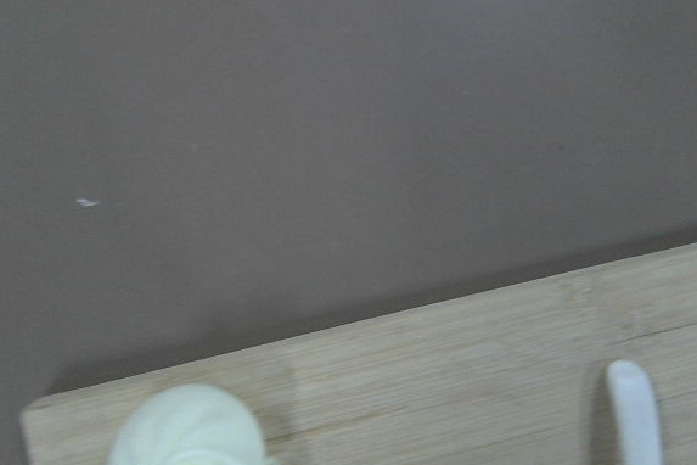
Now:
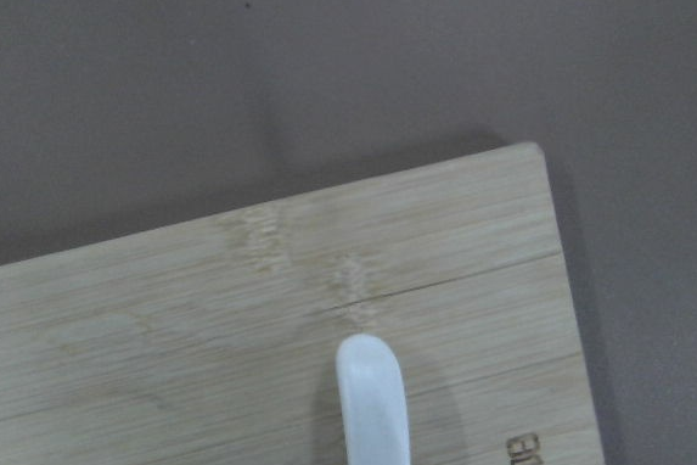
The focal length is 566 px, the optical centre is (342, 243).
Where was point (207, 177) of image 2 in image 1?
[530, 251]
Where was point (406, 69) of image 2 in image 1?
[657, 184]
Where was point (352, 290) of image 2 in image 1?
[635, 329]
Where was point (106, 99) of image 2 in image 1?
[470, 199]
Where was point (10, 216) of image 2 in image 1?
[406, 275]
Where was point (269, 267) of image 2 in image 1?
[586, 313]
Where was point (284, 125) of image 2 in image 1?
[580, 219]
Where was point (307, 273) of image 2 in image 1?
[609, 318]
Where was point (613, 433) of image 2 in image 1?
out of view
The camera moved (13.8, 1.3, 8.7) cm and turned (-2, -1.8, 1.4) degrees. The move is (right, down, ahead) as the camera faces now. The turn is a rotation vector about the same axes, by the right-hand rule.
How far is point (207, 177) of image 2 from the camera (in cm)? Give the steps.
Same point in image 1: (530, 251)
Lens distortion: small
Corrected for the turn = (530, 251) rotated by (2, 1.8, -1.4) degrees = (550, 226)
Disparity in x = 550 - 207 = 343 px
Pixels from centre = 550 - 342 = 208 px
Depth = (focal length * move right - pixels from centre * move ahead) / disparity = (566 * 13.8 - 208 * 8.7) / 343 = (7810.8 - 1809.6) / 343 = 6001.2 / 343 = 17.5 cm
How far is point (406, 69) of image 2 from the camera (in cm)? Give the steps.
Same point in image 1: (657, 184)
Lens distortion: small
Corrected for the turn = (657, 184) rotated by (2, 1.8, -1.4) degrees = (680, 155)
Disparity in x = 680 - 406 = 274 px
Pixels from centre = 680 - 342 = 338 px
Depth = (focal length * move right - pixels from centre * move ahead) / disparity = (566 * 13.8 - 338 * 8.7) / 274 = (7810.8 - 2940.6) / 274 = 4870.2 / 274 = 17.8 cm
